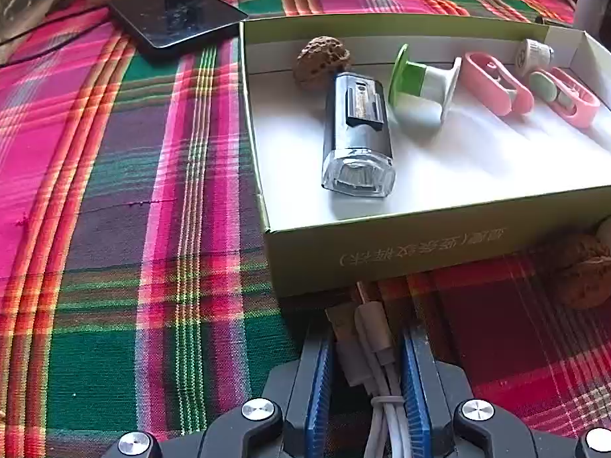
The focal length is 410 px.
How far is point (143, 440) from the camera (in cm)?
6.5
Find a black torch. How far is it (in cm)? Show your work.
Location: (356, 136)
Edges: (324, 132), (390, 137)
Size in the image = √((390 − 324)² + (137 − 132)²) = 66 px
Physical size ≈ 2.6 cm
Distance from the camera = focal length × physical size / size in the image = 410 × 2.6 / 66 = 16.2 cm
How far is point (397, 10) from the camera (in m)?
0.292
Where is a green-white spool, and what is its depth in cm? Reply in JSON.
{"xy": [423, 87], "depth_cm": 19.0}
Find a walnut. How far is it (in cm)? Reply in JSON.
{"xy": [323, 57], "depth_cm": 18.8}
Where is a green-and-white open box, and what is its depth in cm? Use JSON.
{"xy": [433, 242], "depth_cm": 13.0}
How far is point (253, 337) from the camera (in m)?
0.125
